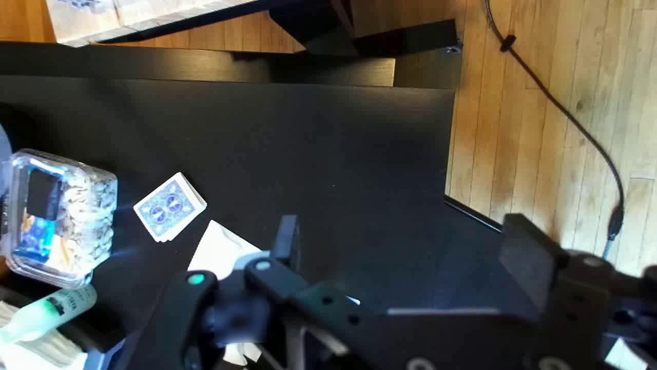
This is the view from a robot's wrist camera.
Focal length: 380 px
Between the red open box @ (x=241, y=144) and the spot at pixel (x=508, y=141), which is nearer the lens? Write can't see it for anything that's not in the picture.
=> can't see it
In this picture, how far from the camera is the spot at pixel (x=573, y=76)? Roughly is fine.
=> Roughly 1099 millimeters.
Point to a napkin. Write can't see it for anything that's not in the picture.
=> (x=223, y=251)
